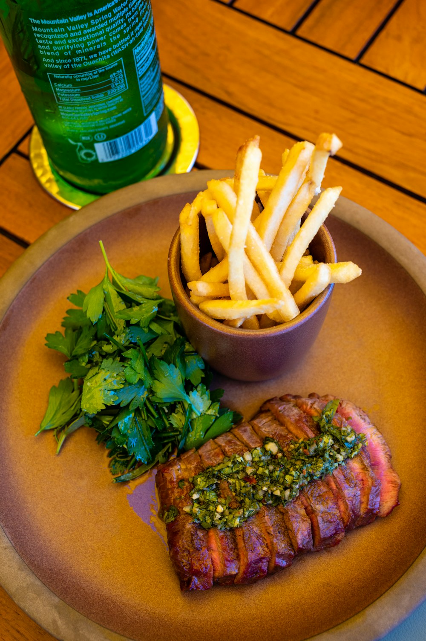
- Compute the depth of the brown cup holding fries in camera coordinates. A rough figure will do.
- ~441 millimetres
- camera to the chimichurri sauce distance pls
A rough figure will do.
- ~451 millimetres
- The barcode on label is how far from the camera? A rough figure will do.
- ~524 millimetres
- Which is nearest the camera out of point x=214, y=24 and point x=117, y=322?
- point x=117, y=322
